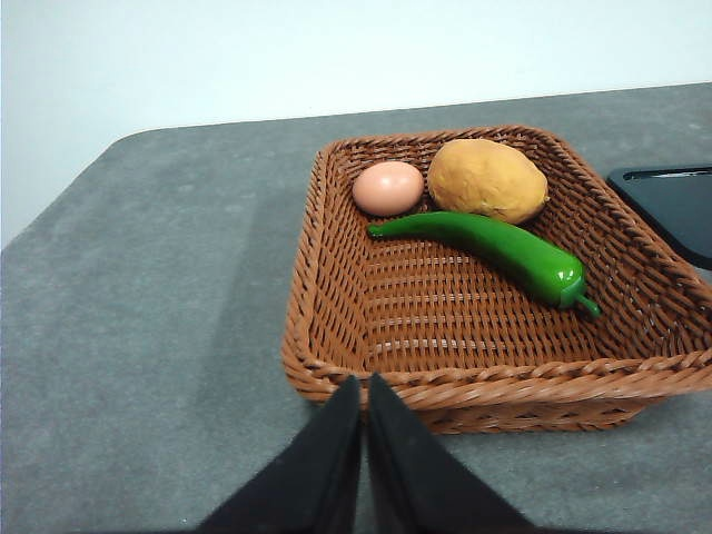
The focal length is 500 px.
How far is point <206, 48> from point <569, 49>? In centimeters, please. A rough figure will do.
48
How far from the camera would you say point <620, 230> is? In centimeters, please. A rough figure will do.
29
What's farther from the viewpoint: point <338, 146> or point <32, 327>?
point <338, 146>
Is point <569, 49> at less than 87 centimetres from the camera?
yes
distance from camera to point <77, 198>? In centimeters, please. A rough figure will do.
52
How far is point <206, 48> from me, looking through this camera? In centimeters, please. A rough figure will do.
65
